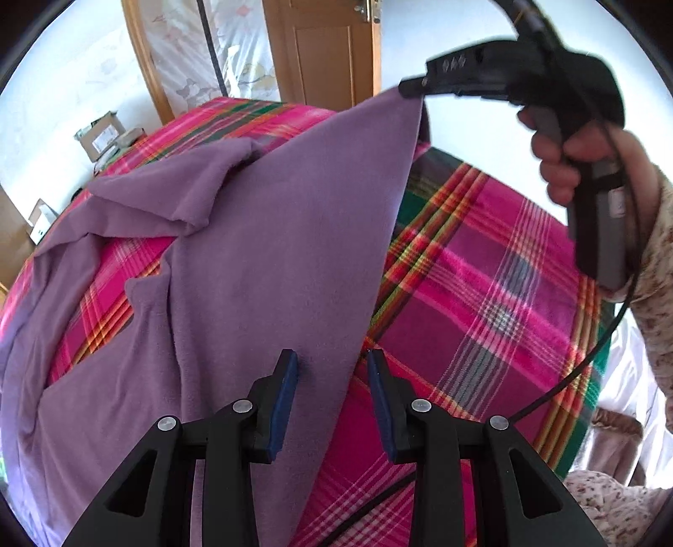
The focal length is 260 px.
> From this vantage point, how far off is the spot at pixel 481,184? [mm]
194 mm
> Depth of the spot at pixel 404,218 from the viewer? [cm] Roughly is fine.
18 cm
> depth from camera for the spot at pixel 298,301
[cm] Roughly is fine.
14 cm
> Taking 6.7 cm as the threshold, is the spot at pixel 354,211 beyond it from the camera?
yes
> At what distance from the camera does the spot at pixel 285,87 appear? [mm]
1347 mm
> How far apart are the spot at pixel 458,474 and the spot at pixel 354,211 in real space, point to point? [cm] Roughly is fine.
15 cm
